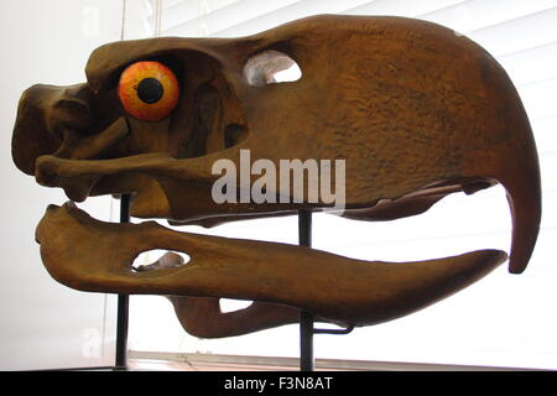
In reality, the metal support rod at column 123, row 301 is 1.3 centimetres wide.
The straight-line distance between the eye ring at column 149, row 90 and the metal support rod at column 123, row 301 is 30.1 centimetres.
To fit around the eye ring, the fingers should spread 7.0 centimetres.
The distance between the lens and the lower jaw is 94.8 centimetres.
